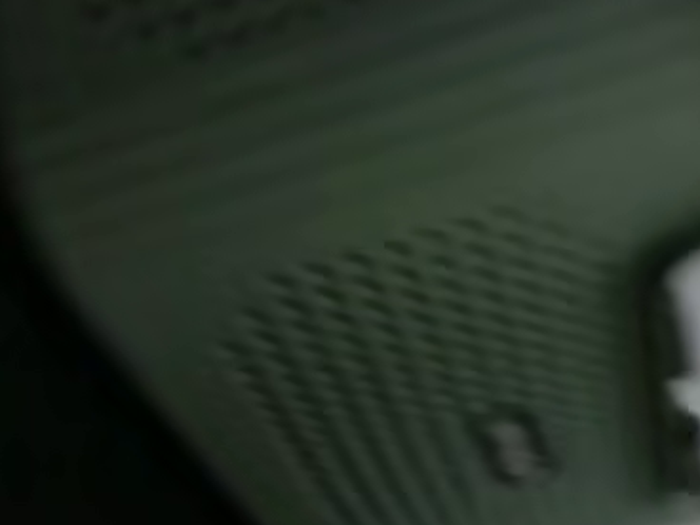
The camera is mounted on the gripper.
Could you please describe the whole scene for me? The photo is a dark, blurry close-up of a greenish-grey surface with a patch of small, regularly repeated marks and some faint diagonal bands. A pale object with a dark border shows at the right edge, and the lower left corner is almost black.
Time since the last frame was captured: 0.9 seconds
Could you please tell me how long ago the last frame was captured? The last frame was captured 0.9 seconds ago.
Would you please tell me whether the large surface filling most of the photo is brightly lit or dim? Dimly lit
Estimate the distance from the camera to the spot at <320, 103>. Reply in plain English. The image puts the spot at <320, 103> at a depth of 28 cm.
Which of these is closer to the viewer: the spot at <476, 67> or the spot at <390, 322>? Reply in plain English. Looking at the spot at <476, 67> and the spot at <390, 322>, the camera sits closer to the spot at <476, 67>.
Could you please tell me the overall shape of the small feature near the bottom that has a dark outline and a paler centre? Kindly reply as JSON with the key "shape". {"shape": "roughly oval"}
